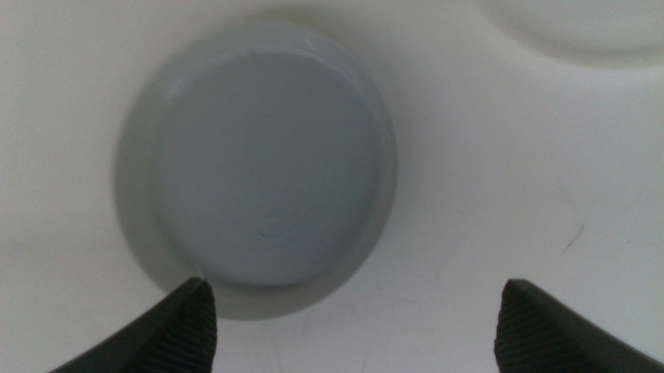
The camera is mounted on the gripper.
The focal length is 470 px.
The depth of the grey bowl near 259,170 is thirty centimetres.
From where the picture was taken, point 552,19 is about twenty-seven centimetres away.
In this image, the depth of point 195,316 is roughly ten centimetres.
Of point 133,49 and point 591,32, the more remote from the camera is point 133,49.
